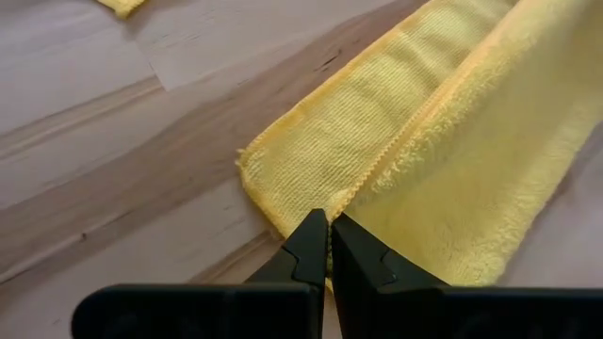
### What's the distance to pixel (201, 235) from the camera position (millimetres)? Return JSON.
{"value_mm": 149}

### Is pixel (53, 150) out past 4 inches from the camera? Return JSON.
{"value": true}

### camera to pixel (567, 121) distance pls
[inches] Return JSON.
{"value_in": 8.5}

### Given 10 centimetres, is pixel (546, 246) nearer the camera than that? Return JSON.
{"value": false}

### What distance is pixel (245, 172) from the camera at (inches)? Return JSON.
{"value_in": 6.3}

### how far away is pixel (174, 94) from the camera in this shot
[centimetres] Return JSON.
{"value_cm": 15.9}

